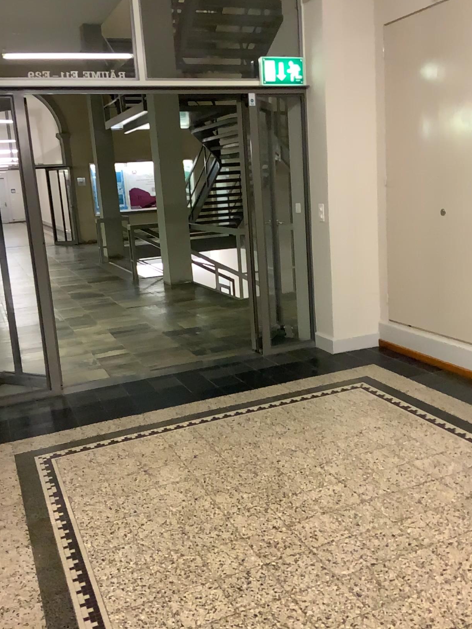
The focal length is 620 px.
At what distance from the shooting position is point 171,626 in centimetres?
210

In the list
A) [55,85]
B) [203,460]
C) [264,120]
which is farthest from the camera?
[264,120]

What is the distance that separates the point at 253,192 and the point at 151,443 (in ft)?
7.33

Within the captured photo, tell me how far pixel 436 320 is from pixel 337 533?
7.85 ft

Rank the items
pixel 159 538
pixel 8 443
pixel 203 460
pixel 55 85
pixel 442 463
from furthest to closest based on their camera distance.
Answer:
pixel 55 85, pixel 8 443, pixel 203 460, pixel 442 463, pixel 159 538

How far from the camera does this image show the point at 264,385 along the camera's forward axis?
4343 mm

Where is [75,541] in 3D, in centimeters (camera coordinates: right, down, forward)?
(-67, 94, 260)

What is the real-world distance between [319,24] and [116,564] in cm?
399

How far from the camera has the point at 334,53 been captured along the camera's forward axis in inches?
181

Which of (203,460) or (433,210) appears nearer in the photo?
(203,460)

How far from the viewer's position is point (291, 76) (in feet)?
15.5

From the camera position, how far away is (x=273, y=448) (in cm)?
339

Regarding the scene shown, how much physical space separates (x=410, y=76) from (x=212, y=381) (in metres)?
2.64

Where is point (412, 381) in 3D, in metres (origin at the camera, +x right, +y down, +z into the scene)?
(1.22, 0.46, 4.26)

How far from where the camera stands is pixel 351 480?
2966 millimetres

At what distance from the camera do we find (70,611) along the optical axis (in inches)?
86.4

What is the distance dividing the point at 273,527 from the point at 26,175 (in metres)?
2.90

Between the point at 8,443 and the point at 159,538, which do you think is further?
the point at 8,443

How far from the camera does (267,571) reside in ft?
7.68

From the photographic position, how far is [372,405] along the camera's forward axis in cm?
391

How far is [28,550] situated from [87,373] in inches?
89.7

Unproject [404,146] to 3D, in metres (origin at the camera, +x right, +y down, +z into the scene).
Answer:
(1.27, -1.27, 4.61)

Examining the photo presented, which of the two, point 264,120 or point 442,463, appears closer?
point 442,463
